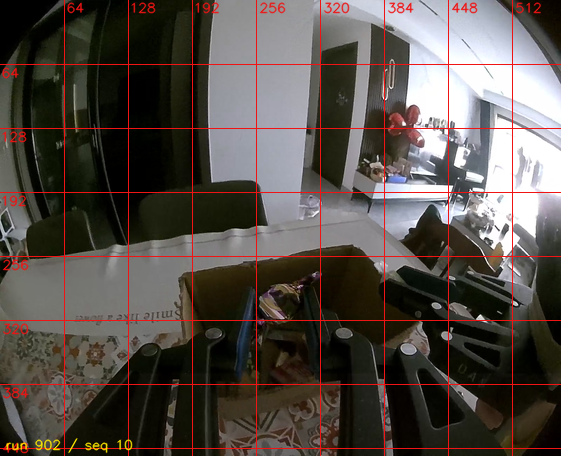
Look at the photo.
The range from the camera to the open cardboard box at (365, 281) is 10.9 inches.
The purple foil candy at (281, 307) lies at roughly 4.4 inches from the camera.
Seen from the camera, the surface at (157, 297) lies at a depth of 14.7 inches.
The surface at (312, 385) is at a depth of 6.1 inches.
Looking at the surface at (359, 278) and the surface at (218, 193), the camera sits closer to the surface at (359, 278).
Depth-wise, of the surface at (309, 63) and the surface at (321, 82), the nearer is the surface at (309, 63).
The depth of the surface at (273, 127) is 45.9 inches.
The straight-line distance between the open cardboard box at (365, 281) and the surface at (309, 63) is 51.9 inches.
